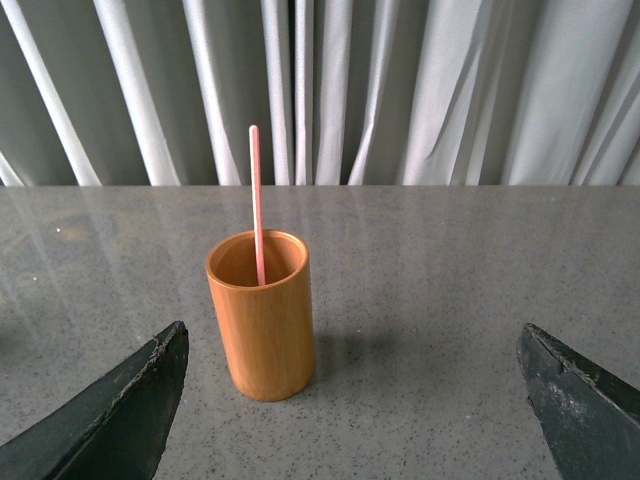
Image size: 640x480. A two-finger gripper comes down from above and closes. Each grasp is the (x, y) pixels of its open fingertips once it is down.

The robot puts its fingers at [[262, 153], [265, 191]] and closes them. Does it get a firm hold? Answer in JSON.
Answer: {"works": true}

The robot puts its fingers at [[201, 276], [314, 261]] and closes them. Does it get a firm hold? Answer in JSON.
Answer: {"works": true}

